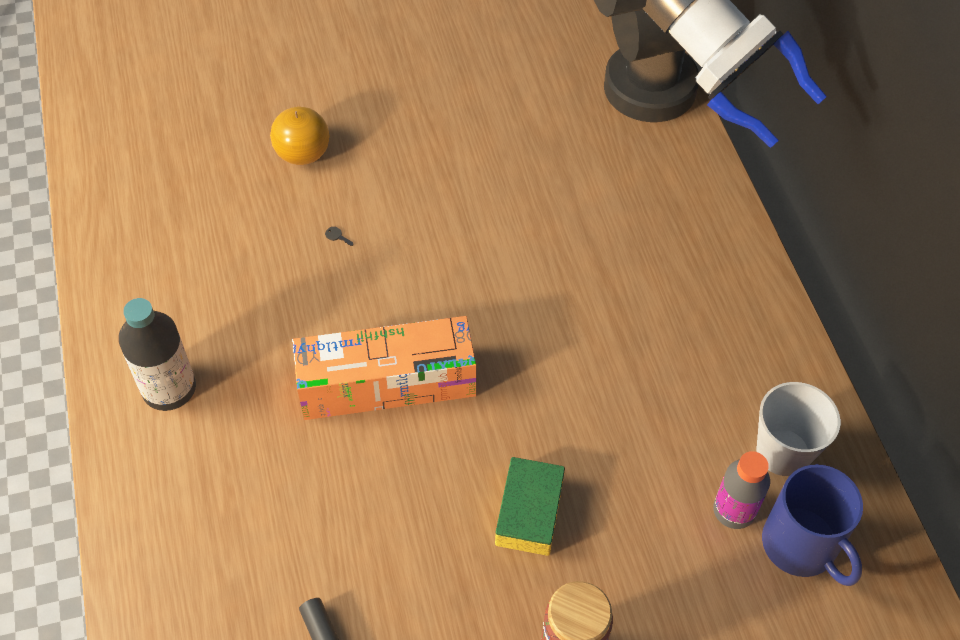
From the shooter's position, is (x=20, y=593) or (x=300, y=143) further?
(x=20, y=593)

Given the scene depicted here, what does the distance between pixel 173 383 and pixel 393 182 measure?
414mm

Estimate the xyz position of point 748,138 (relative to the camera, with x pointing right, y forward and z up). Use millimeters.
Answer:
(377, 1716, 255)

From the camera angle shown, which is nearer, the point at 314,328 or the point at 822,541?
the point at 822,541

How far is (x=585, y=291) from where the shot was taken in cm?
151.2

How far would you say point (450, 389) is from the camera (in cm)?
140.4

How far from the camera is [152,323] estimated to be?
130.8 cm

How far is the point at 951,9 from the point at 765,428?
0.46m

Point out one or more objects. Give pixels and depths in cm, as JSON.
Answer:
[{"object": "bottle", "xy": [742, 491], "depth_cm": 127.1}]

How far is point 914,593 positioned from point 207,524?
30.08 inches

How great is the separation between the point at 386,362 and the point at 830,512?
512 mm

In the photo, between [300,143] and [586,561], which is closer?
[586,561]

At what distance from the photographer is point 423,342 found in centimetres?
138.4

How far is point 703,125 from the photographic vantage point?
1.67 meters

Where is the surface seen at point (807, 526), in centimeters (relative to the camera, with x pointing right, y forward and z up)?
(35.8, 133.5, -22.6)

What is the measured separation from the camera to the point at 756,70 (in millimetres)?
1641

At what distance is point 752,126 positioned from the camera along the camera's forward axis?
128.7 centimetres

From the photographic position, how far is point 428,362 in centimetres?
136.9
